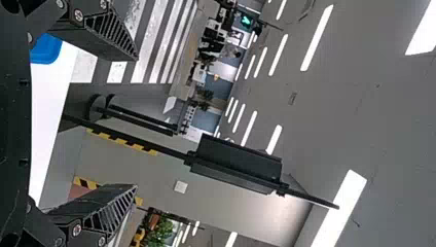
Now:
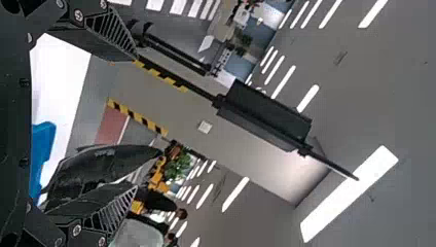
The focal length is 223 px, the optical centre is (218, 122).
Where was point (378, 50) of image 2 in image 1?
[321, 87]
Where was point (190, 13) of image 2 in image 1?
[150, 80]
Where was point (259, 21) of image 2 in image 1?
[216, 76]
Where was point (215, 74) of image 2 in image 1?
[183, 131]
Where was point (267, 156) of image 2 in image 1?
[249, 205]
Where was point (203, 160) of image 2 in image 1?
[185, 223]
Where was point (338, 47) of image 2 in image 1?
[289, 89]
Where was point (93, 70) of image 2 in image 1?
[54, 150]
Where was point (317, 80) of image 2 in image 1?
[278, 121]
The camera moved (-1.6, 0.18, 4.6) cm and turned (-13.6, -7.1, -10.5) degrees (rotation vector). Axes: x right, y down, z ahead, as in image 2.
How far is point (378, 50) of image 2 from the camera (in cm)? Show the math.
Match in image 1: (321, 87)
Lens distortion: small
Corrected for the turn = (321, 87) rotated by (13.6, 7.1, 10.5) degrees = (375, 51)
Disparity in x = 375 − 378 = -3 px, too small to triangulate
Depth ≈ 286.3 cm
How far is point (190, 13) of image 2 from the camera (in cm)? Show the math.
Match in image 1: (150, 80)
Lens distortion: small
Corrected for the turn = (150, 80) rotated by (13.6, 7.1, 10.5) degrees = (189, 14)
Disparity in x = 189 − 190 = -1 px, too small to triangulate
Depth ≈ 382.5 cm
